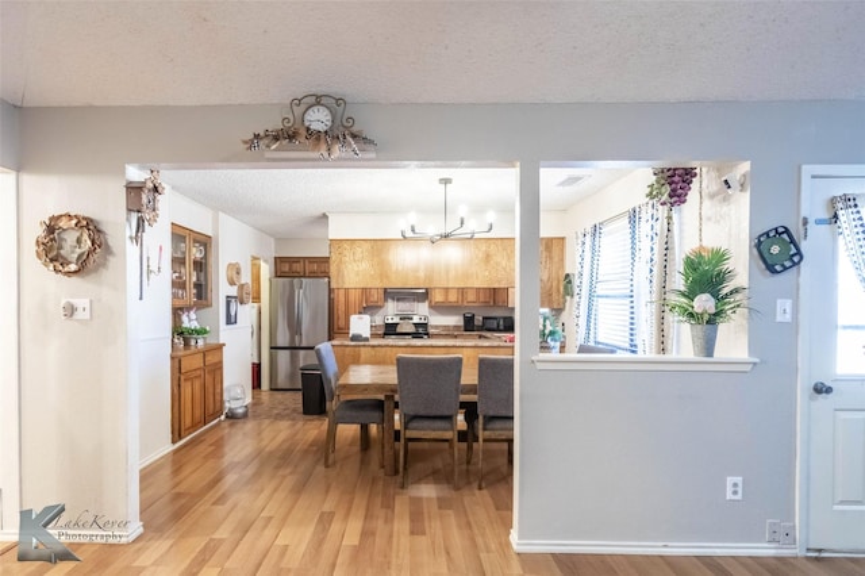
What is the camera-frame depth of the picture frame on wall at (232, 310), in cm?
540.6
